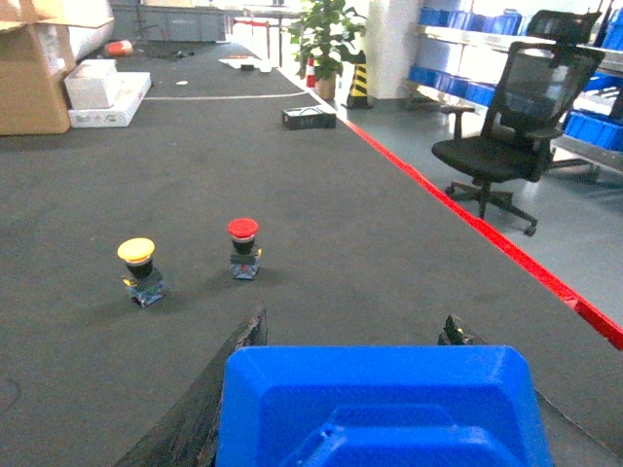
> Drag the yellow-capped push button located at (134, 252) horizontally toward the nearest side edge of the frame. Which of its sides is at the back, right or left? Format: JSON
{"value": "right"}
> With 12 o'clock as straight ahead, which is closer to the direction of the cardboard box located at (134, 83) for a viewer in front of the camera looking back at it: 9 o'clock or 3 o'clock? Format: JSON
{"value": "3 o'clock"}
